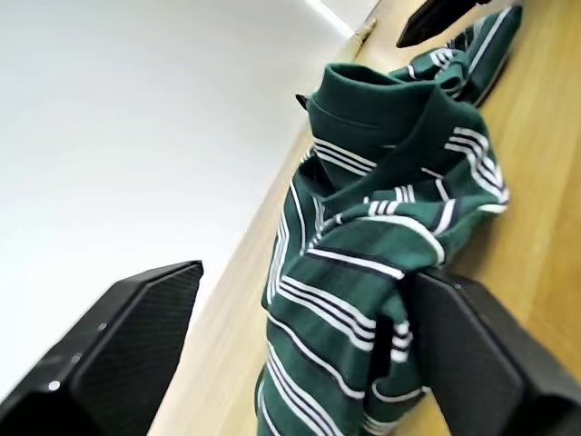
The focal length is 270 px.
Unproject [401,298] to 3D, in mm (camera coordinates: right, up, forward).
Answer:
(37, -22, 94)

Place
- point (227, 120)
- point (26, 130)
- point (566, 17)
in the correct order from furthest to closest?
1. point (227, 120)
2. point (26, 130)
3. point (566, 17)

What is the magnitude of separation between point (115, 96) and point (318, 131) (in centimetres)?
66.4

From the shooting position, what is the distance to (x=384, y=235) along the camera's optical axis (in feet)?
0.341

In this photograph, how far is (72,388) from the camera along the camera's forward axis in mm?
47

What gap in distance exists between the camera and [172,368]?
79 millimetres

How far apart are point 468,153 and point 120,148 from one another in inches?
27.17

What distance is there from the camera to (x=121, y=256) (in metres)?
0.605

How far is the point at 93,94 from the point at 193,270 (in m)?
0.707

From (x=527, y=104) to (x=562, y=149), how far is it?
4.6 centimetres

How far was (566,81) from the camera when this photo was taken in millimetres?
138

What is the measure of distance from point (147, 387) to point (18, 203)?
681 mm

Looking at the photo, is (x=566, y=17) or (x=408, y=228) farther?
(x=566, y=17)

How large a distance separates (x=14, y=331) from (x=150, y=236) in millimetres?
296

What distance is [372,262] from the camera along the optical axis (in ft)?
0.325

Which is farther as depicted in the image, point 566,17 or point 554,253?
point 566,17

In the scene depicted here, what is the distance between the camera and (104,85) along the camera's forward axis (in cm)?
59.9

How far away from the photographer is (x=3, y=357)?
0.507 meters

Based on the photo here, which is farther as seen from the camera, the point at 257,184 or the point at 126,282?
the point at 257,184

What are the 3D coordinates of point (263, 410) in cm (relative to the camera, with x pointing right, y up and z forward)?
(-1.5, -8.9, 14.0)

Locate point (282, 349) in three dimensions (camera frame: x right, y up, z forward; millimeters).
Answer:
(-5, -53, 128)

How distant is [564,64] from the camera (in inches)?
5.64

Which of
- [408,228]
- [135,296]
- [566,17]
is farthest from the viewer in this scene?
[566,17]
